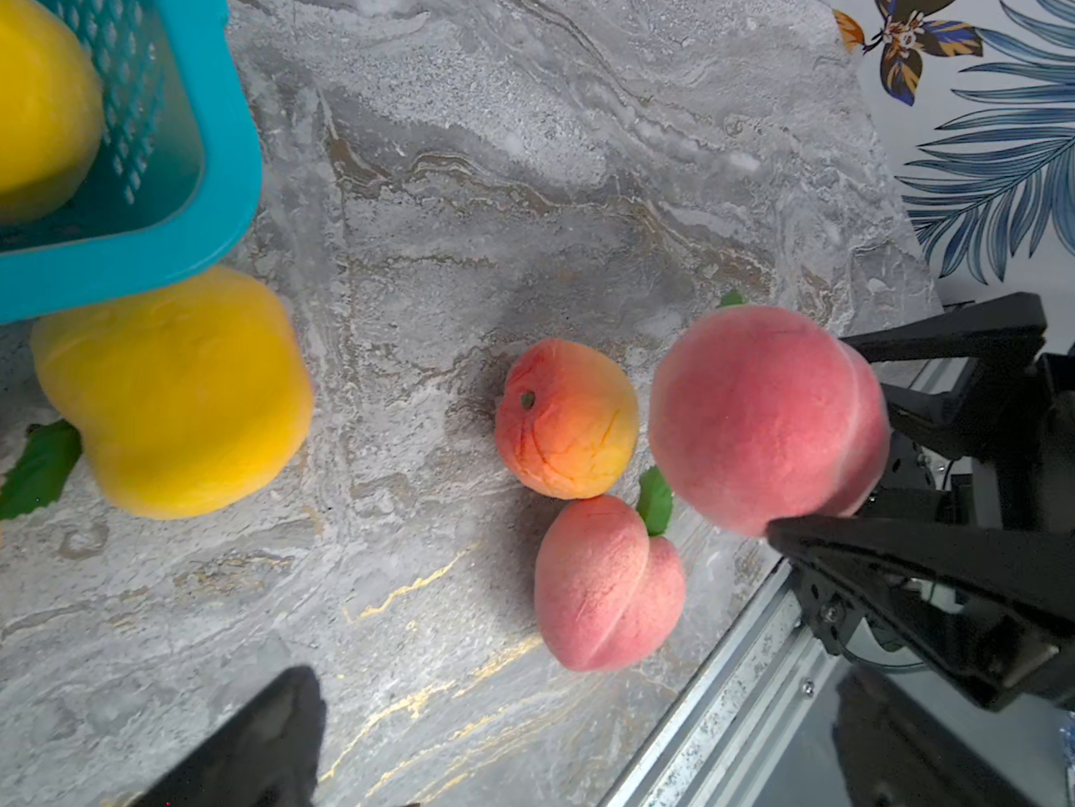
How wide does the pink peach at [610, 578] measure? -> roughly 7.0 centimeters
